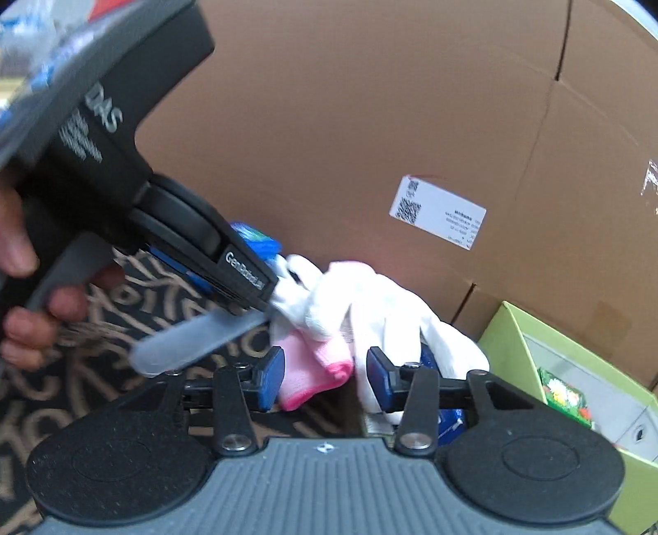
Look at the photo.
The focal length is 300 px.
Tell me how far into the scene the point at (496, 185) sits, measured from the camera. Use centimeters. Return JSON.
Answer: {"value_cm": 22.3}
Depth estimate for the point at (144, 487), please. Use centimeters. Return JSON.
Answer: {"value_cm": 3.7}
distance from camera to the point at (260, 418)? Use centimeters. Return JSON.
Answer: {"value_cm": 16.4}
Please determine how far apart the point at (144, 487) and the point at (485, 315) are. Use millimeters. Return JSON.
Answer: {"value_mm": 288}
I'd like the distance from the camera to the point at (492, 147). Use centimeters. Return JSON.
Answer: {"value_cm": 21.3}
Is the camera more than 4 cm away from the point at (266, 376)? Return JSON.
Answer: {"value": true}
